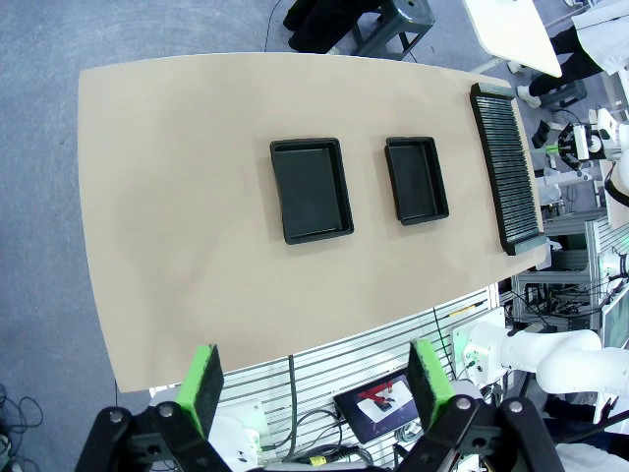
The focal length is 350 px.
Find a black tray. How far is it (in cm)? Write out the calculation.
Pixel: (307, 164)
Edge pixels: (304, 140), (320, 239)
Size in the image = √((320 - 304)² + (239 - 140)²) = 100 px
Real size ≈ 18.8 cm
Distance from the camera = focal length × real size / size in the image = 350 × 18.8 / 100 = 65.8 cm
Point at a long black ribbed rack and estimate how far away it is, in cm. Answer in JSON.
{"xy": [514, 202], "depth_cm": 88.4}
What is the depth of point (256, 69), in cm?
63.9
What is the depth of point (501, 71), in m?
2.364
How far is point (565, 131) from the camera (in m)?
0.709
